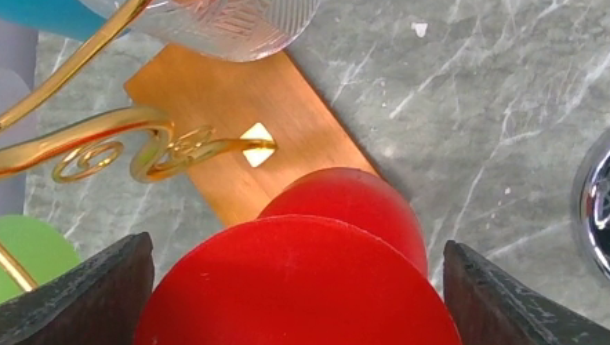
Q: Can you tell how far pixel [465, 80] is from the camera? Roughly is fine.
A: Approximately 437 mm
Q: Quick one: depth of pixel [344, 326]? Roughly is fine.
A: Approximately 110 mm
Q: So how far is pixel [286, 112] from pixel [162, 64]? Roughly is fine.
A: Approximately 108 mm
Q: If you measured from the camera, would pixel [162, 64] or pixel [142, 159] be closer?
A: Pixel [142, 159]
